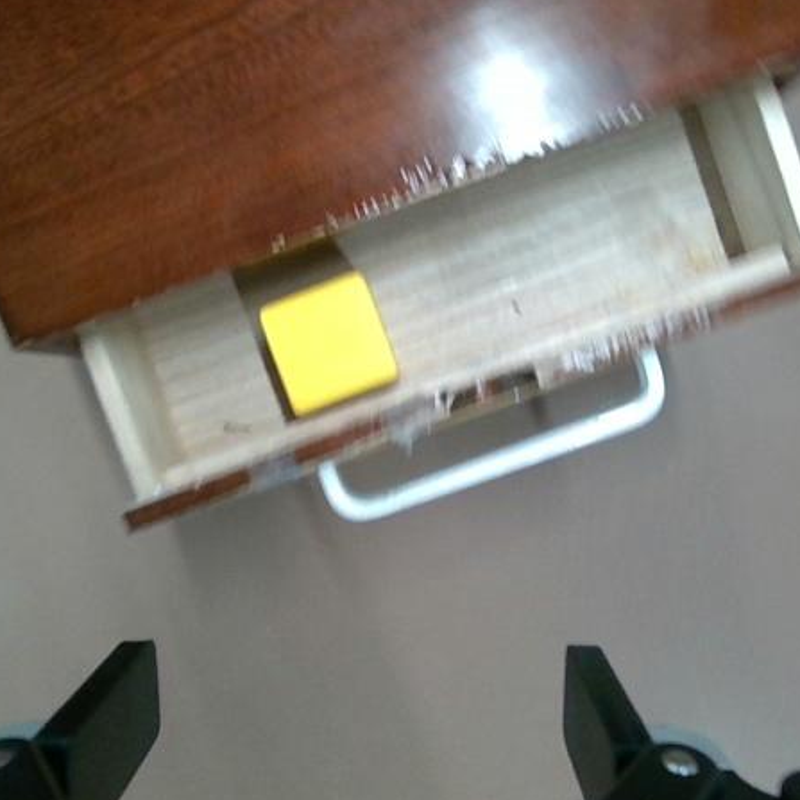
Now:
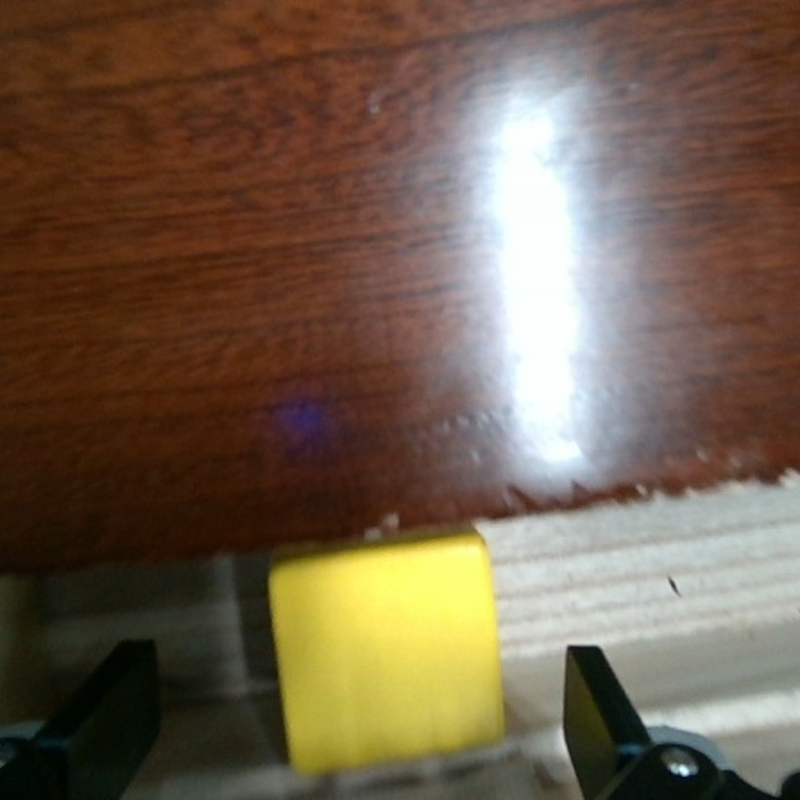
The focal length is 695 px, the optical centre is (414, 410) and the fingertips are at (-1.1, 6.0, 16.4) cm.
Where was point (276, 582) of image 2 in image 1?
[263, 318]
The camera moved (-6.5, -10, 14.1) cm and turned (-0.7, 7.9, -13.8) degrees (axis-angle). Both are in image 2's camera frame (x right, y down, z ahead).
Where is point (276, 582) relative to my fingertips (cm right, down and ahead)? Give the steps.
Match in image 1: (263, 318)
Lens distortion: small
With the camera's turn undone = (263, 318) rotated by (0.7, -7.9, 13.8) degrees = (188, 259)
Shift in y = 259 - 582 = -323 px
Pixels from centre = 259 - 410 = -151 px
Depth = (focal length · move down - pixels from centre · move ahead) / shift = (695 · (-10) - (-151) · 14.1) / (-323) = (-6950 - (-2129.1)) / (-323) = -4820.9 / (-323) = 14.9 cm
Right of the camera = (x - centre x) · depth / focal length = (276 - 414) · 14.9 / 695 = -3.0 cm
Down from the camera = (y - centre y) · depth / focal length = (582 - 410) · 14.9 / 695 = 3.7 cm
Offset = (right, down, depth) - fingertips = (-3.0, 3.7, 14.9) - (-1.1, 6.0, 16.4) = (-1.9, -2.3, -1.5) cm
Is that point where the fingertips would close? no
